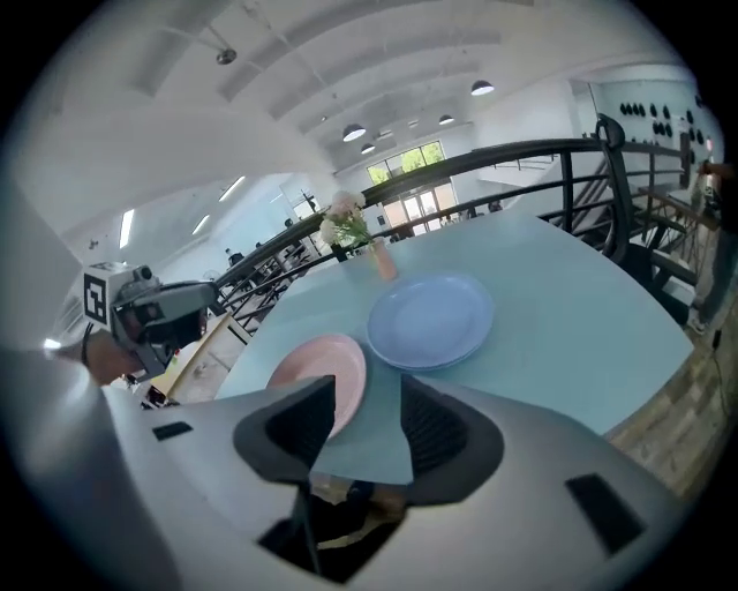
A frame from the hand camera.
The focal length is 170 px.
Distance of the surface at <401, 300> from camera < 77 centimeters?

yes

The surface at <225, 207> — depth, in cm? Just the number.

448.3

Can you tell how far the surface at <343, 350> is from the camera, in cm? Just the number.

36.5

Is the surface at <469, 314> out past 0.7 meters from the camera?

no

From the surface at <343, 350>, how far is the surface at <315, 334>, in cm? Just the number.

15.5

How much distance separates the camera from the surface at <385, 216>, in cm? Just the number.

782.8

